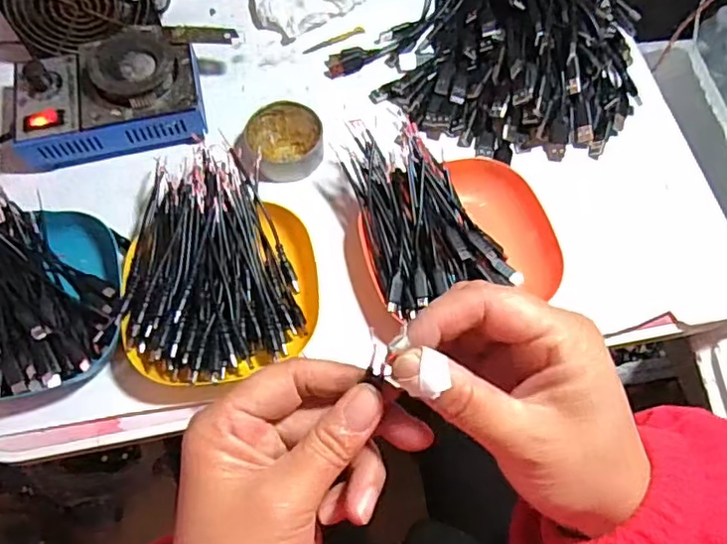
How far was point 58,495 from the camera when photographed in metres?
0.805

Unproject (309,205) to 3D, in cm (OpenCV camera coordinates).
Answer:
(-4.4, -5.4, 50.6)

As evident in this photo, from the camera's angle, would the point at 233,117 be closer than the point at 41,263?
No

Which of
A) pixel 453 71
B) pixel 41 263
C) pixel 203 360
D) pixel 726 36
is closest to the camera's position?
pixel 203 360

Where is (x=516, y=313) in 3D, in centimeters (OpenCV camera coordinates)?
(6.1, 1.6, 24.4)

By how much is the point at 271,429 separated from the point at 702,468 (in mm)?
180

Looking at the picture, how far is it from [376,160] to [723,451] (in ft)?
0.976

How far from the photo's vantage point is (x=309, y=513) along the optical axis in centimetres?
24.0

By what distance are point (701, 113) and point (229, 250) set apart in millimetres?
771

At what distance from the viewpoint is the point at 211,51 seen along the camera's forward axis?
581 millimetres

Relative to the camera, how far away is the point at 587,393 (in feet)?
0.792

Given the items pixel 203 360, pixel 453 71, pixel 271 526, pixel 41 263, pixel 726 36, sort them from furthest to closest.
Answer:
pixel 726 36
pixel 453 71
pixel 41 263
pixel 203 360
pixel 271 526

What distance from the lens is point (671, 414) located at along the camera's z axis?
0.300m

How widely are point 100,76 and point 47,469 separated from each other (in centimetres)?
55.6

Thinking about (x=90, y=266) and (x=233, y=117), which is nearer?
(x=90, y=266)

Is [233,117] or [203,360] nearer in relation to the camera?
[203,360]

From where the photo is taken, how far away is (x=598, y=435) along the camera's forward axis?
0.782ft

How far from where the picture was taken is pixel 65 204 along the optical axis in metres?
0.491

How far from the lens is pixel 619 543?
242 mm

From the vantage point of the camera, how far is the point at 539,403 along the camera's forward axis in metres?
0.245

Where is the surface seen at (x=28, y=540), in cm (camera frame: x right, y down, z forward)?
(-42.4, 34.0, 78.1)

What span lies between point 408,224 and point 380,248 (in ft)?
0.090

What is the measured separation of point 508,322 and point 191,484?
14.1 centimetres
